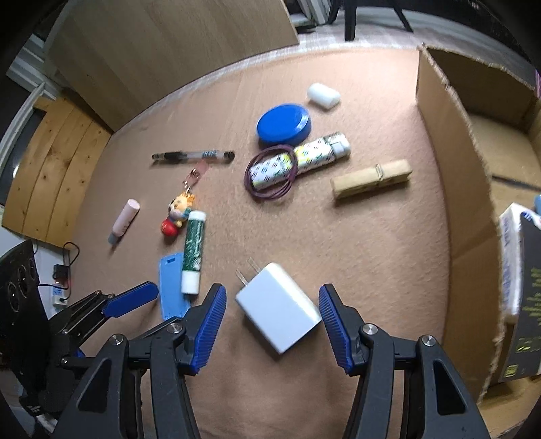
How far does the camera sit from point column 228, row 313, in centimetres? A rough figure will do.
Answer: 15
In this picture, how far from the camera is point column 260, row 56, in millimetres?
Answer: 249
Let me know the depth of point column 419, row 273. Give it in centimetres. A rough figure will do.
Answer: 11
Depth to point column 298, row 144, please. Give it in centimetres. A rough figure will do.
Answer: 17
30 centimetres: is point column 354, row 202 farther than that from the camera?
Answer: no
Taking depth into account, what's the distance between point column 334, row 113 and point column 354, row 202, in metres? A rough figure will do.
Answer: 0.09
